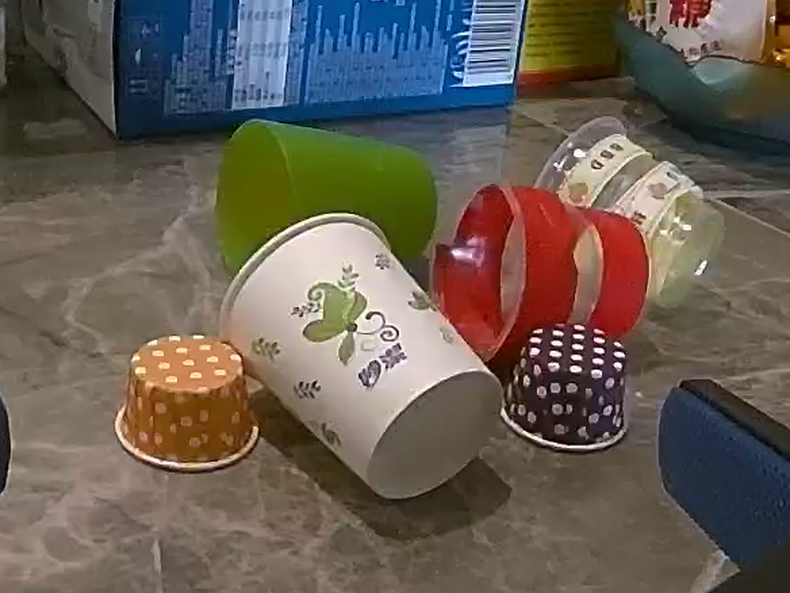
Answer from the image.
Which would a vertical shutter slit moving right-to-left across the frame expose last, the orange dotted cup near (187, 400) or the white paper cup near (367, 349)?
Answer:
the orange dotted cup
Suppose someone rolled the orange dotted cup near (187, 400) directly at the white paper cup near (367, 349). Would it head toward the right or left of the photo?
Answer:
right
